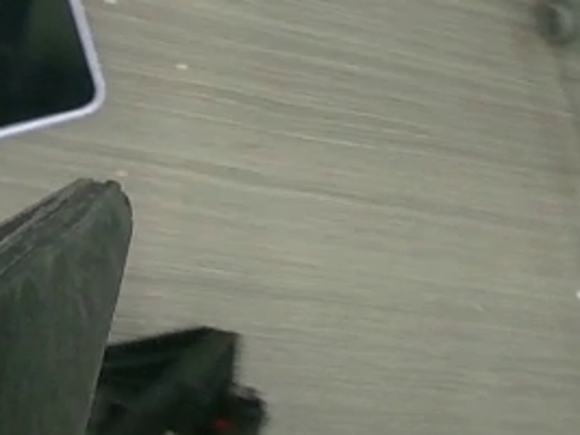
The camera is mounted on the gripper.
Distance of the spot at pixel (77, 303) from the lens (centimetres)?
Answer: 13.2 cm
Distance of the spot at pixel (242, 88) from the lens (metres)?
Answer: 0.520 m
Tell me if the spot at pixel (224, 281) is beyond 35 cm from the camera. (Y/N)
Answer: Y
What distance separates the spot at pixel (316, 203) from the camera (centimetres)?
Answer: 52.6 cm
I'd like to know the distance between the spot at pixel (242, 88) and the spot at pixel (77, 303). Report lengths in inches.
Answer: 15.7 in
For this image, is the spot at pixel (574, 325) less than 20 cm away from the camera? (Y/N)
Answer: N
